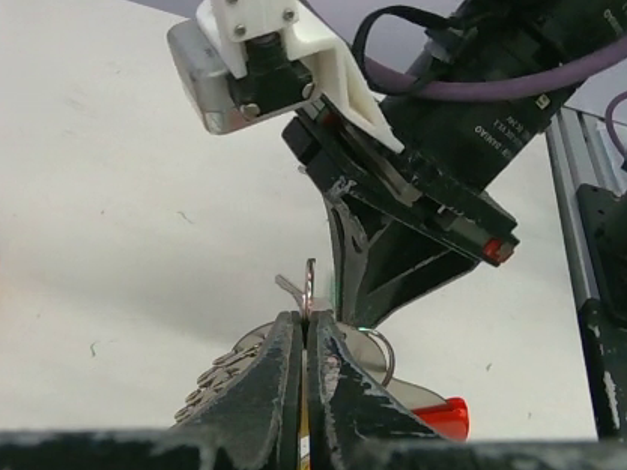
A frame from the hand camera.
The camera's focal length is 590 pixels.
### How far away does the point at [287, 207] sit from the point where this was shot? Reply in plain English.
Maybe 18.7 inches.

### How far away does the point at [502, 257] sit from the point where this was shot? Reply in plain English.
Maybe 10.0 inches.

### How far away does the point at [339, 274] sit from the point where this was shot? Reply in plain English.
Maybe 10.9 inches.

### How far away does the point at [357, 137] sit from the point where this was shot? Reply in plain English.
Maybe 8.6 inches.

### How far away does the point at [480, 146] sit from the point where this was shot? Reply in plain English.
Maybe 8.8 inches.

